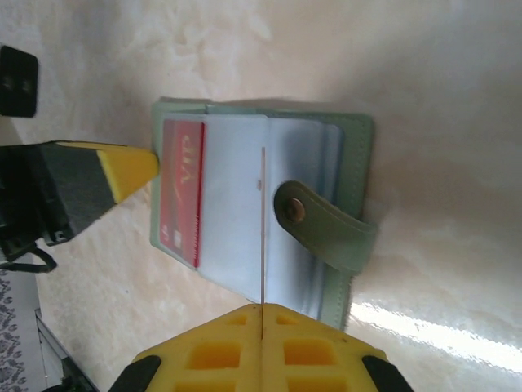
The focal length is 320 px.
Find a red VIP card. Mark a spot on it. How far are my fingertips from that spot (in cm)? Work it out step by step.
Where the fingertips would meet: pixel (263, 320), depth ≈ 9.3 cm
Red VIP card: pixel (183, 136), depth ≈ 19.5 cm
Ahead = object depth − fingertip depth = 19.5 − 9.3 = 10.2 cm
Right of the fingertips ≈ -4.7 cm
Down from the fingertips ≈ -7.3 cm
Straight-line distance = √(ahead² + right² + down²) = √(10.2² + (-4.7)² + (-7.3)²) = 13.4 cm
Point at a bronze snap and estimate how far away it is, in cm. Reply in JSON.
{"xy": [294, 211], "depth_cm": 12.2}
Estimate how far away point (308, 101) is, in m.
0.141
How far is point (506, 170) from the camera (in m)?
0.096
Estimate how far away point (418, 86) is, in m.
0.110
